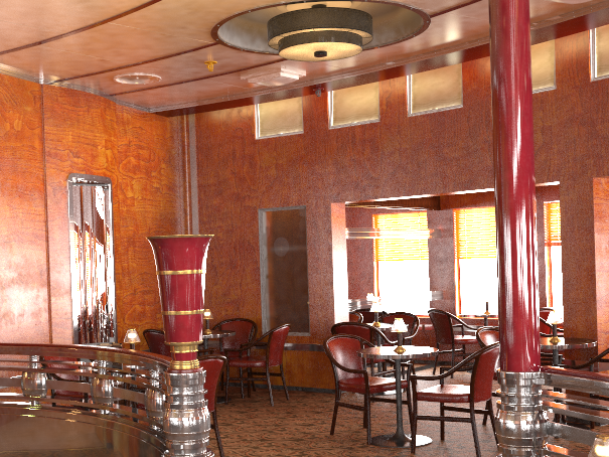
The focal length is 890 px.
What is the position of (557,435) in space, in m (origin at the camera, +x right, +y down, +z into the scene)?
(1.28, 1.05, 4.56)

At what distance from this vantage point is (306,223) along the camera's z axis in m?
9.83

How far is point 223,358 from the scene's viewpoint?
6347 mm

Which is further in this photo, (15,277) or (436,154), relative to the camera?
(436,154)

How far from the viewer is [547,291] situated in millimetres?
10986

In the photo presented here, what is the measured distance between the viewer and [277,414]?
27.6 ft

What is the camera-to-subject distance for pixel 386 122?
9190mm

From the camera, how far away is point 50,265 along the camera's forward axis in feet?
26.6

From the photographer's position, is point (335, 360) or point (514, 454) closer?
point (514, 454)

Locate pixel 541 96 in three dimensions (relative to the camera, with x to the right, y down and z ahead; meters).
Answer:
(2.04, -1.14, 7.93)

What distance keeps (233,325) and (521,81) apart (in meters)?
6.02

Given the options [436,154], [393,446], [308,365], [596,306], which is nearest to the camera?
[393,446]

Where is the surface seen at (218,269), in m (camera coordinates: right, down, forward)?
(-1.01, 0.48, 10.45)

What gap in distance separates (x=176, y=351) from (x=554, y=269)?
7.10 meters

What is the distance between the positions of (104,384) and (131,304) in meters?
3.09

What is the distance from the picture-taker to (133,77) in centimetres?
842

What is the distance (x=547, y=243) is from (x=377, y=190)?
2.88m

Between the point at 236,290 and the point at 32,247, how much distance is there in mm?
2972

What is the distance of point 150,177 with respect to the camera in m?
9.91

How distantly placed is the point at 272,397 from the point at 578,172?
11.8ft

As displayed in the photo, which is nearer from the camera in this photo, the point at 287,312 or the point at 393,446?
the point at 393,446

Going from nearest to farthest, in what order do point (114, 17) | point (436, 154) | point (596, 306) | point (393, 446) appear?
point (114, 17) < point (393, 446) < point (596, 306) < point (436, 154)

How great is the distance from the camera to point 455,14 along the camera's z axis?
6644 mm
